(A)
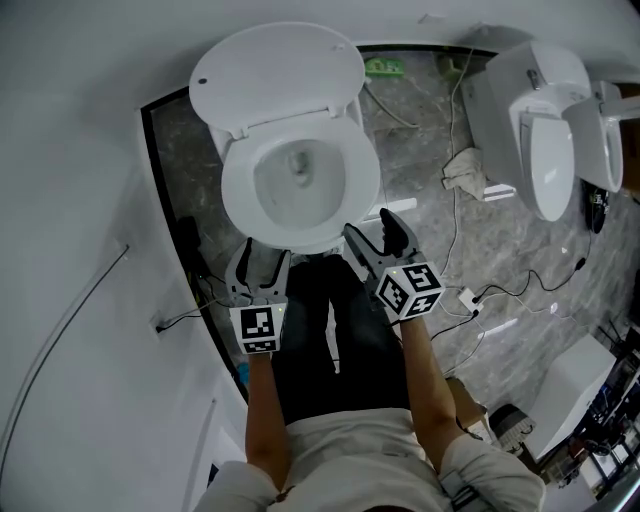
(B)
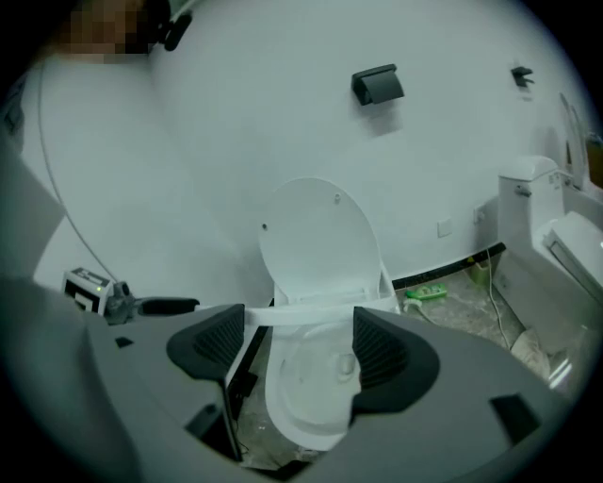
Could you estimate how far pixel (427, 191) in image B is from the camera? 50.1cm
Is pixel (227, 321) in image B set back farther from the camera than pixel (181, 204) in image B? no
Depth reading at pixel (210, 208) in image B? 85.4cm
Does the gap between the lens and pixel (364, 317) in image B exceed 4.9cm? yes
